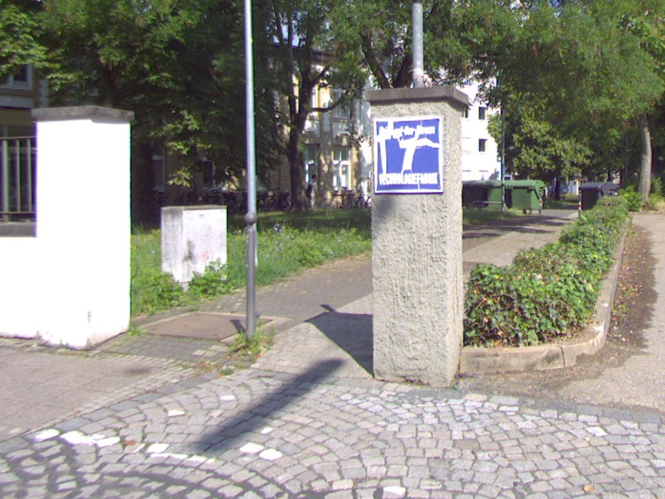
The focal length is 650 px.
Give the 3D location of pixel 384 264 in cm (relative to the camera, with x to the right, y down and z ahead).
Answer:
(37, 10, 455)

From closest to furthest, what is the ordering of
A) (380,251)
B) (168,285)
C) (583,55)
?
(380,251)
(168,285)
(583,55)

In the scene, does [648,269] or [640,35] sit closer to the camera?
[648,269]

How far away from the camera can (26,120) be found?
2317 centimetres

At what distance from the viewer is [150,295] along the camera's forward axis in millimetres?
7105

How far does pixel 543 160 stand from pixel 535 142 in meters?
1.71

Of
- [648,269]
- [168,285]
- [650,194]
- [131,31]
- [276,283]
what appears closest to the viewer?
[168,285]

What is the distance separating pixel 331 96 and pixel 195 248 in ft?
86.2

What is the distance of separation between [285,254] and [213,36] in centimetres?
626

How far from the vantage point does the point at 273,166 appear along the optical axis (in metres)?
16.9

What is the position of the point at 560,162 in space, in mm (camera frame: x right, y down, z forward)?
(15527, -5616, 42880)

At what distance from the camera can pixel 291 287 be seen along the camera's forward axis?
26.4 feet

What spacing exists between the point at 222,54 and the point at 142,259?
509 cm

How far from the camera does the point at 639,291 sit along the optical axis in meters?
7.39

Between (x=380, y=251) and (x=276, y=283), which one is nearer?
(x=380, y=251)

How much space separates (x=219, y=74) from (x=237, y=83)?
1.13 metres

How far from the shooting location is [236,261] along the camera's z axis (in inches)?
363

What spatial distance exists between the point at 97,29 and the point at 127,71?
1111mm

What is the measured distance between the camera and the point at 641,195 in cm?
2786

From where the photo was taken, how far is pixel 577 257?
6147 millimetres

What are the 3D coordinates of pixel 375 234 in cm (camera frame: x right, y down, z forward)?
(31, -10, 457)

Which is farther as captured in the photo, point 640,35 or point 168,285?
point 640,35

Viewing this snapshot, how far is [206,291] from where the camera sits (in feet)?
25.4
